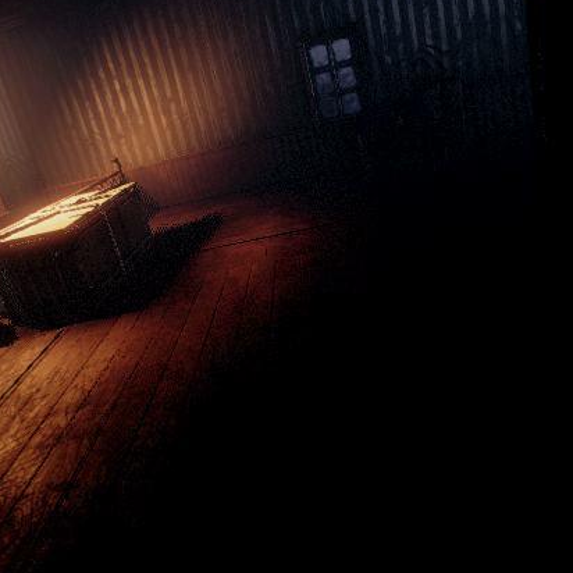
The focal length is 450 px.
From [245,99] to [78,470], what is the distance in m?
6.63

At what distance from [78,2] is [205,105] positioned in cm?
276

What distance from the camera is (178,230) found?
21.2ft

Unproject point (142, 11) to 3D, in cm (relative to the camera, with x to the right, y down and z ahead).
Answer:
(-245, -468, 682)

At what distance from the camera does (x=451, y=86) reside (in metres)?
6.57

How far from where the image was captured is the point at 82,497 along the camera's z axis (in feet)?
7.37

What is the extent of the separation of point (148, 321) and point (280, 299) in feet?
3.88

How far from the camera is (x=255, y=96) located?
7443 mm

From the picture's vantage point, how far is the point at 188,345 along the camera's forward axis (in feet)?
11.0

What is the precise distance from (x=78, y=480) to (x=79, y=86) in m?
7.31

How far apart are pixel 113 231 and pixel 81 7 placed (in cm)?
477

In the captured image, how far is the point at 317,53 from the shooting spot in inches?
667

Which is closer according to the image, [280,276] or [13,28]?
[280,276]

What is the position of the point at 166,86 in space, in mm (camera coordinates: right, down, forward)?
(-2150, -3555, 7355)

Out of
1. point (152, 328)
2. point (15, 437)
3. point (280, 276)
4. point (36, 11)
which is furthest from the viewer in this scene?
point (36, 11)

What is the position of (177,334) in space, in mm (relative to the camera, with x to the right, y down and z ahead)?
(-885, 373, 3553)

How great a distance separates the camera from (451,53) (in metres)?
7.18

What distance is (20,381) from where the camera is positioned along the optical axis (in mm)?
3363

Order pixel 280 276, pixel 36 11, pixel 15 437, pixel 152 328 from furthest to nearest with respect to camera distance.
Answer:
pixel 36 11, pixel 280 276, pixel 152 328, pixel 15 437

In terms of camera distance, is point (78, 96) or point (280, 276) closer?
point (280, 276)

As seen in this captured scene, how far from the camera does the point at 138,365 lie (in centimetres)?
325

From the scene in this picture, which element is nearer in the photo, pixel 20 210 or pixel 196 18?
pixel 196 18

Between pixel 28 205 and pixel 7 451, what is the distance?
20.8 feet
